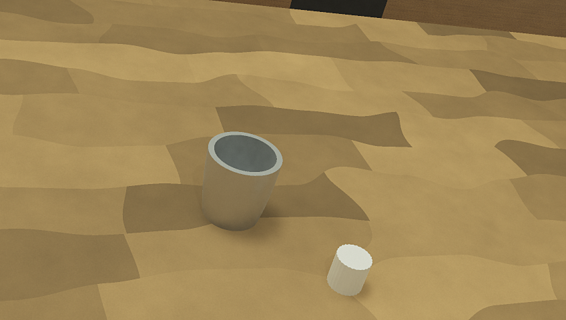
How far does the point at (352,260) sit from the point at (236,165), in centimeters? 10.5
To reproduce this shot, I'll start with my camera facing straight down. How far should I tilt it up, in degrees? 57
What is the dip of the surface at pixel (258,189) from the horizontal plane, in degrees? 87
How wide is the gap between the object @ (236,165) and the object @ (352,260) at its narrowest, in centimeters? 5.6
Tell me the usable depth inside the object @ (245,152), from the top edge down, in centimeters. 4.2
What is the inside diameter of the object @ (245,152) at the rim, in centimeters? 4.1
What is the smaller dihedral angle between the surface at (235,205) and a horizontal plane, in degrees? 84
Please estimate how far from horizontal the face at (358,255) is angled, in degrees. 0
